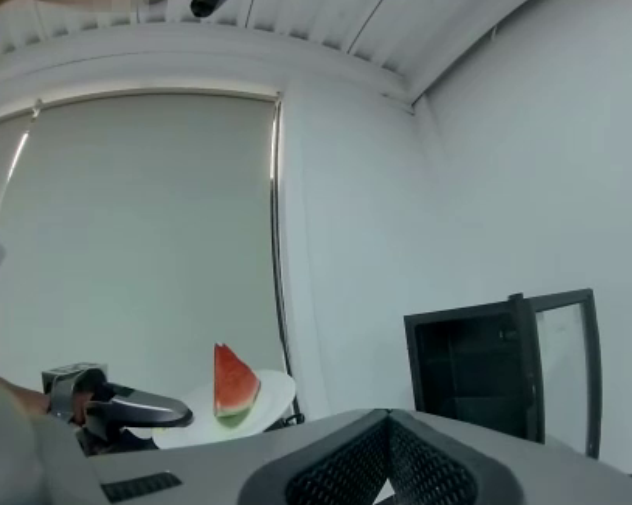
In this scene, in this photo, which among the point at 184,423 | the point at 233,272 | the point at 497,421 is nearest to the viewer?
the point at 184,423

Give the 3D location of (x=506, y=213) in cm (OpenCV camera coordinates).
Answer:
(102.4, -26.5, 102.8)

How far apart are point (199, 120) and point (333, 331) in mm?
1547

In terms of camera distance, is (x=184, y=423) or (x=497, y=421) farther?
(x=497, y=421)

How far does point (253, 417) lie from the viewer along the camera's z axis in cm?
19.9

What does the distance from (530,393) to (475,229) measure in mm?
1091

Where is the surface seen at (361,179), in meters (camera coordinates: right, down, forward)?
(0.254, -0.444, 1.404)

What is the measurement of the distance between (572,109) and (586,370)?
1.237 metres

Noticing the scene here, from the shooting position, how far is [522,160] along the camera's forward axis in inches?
36.99

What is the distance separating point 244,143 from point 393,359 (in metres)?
1.564

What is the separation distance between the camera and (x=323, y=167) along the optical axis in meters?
1.355

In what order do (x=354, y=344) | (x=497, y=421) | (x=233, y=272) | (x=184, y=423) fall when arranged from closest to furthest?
1. (x=184, y=423)
2. (x=497, y=421)
3. (x=354, y=344)
4. (x=233, y=272)

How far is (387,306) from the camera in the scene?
1.170 meters

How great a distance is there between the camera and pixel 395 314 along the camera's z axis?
116.7cm

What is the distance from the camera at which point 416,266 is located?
1.313 m

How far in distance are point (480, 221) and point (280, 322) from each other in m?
1.300

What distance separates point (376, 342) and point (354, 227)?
622mm

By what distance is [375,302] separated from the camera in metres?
1.159

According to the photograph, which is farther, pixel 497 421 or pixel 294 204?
pixel 294 204

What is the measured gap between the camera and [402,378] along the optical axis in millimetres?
1048

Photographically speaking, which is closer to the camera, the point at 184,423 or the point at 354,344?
the point at 184,423

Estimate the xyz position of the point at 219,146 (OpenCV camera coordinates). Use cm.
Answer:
(-60.8, -64.9, 146.6)

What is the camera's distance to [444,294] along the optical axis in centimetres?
130.6
